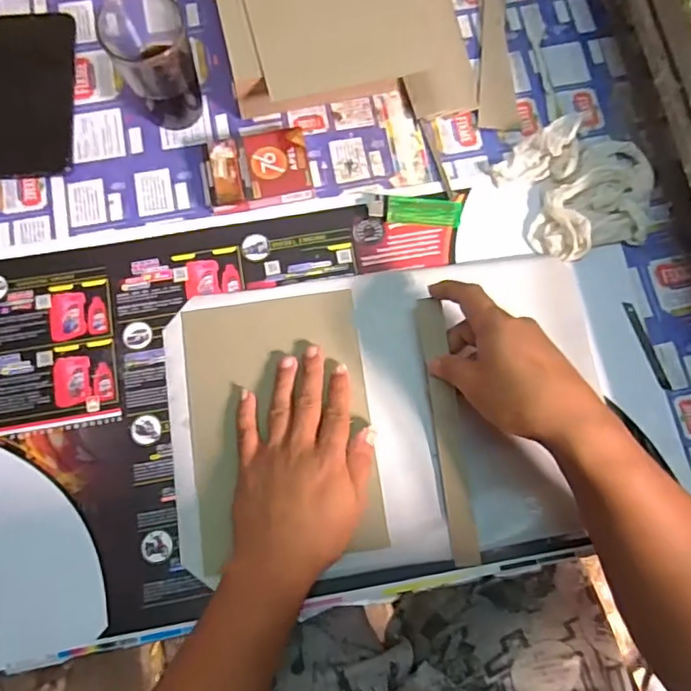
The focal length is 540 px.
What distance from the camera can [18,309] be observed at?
45.7 cm

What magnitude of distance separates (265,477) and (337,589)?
0.101m

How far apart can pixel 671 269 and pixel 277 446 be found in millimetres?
373

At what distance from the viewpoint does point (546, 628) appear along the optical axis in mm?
458

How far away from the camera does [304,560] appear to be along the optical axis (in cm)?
37.4

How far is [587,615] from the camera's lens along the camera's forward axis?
0.466m

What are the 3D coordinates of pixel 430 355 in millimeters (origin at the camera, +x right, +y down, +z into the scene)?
(69, 8, 442)

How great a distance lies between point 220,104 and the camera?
0.508m

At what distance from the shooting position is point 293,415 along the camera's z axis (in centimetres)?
42.1

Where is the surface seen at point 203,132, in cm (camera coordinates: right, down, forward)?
(-13.0, -19.5, 50.0)

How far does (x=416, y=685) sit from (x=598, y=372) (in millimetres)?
304

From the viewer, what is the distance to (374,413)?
0.443 metres

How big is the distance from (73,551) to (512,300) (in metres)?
0.405

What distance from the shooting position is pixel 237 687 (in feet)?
1.085

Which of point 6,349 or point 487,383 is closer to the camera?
point 487,383

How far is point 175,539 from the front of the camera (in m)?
0.419

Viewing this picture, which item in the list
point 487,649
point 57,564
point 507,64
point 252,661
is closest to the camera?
point 252,661

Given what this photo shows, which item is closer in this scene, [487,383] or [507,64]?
[487,383]

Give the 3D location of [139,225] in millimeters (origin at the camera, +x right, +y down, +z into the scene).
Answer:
(-182, -106, 479)

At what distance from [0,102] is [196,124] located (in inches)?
11.90

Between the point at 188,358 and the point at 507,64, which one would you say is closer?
the point at 188,358

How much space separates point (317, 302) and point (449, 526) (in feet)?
0.687

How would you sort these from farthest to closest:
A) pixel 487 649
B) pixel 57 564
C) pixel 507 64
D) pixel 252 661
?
pixel 507 64
pixel 487 649
pixel 57 564
pixel 252 661
